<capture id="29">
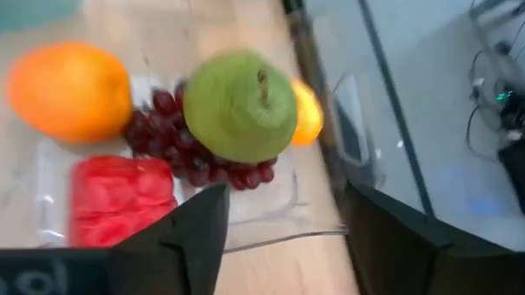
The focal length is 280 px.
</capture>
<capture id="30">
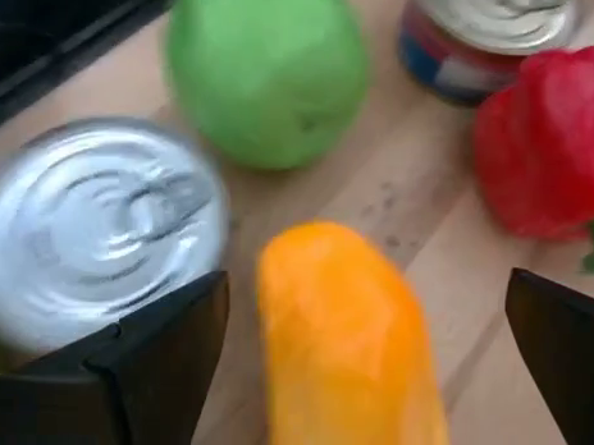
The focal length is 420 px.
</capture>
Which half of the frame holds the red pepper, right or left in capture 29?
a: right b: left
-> b
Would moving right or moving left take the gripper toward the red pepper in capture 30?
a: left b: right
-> b
